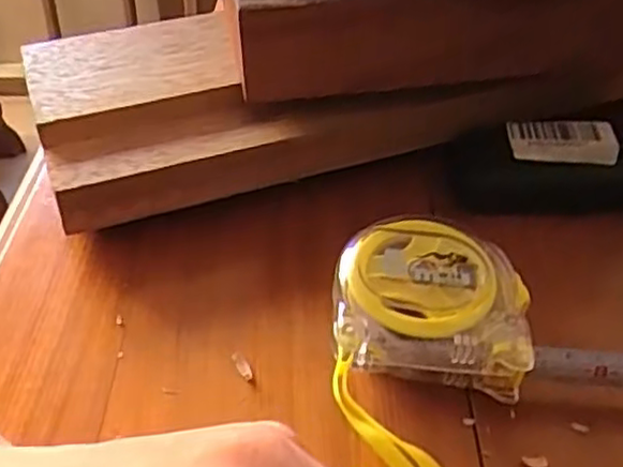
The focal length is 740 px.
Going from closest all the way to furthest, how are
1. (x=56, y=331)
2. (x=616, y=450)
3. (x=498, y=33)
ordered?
(x=616, y=450) → (x=56, y=331) → (x=498, y=33)

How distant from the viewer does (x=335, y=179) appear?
1.192ft

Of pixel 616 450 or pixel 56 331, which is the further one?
pixel 56 331

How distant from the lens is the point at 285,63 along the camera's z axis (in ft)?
1.099

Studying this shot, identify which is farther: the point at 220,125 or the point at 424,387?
the point at 220,125

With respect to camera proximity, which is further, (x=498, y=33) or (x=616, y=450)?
(x=498, y=33)

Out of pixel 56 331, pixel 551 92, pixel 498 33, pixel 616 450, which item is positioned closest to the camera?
pixel 616 450

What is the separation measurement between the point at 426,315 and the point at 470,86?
0.138m

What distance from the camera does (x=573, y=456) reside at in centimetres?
25.3

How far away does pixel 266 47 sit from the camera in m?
0.327

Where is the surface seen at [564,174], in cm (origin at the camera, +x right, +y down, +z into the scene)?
(11.9, -2.8, 35.0)

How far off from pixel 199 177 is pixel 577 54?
0.621ft

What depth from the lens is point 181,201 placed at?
33.6 centimetres

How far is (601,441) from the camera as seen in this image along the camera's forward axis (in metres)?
0.257

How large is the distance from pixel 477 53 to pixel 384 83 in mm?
44

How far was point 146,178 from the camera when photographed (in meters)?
0.326

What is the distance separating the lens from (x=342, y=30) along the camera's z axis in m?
0.333

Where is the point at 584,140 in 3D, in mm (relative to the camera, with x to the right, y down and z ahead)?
(128, -43, 348)

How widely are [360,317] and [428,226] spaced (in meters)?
0.049

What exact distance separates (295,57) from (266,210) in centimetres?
7.3

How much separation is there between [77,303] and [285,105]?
5.09 inches

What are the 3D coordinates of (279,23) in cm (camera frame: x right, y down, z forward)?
(-1.4, -9.2, 32.2)

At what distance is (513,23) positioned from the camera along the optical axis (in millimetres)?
329
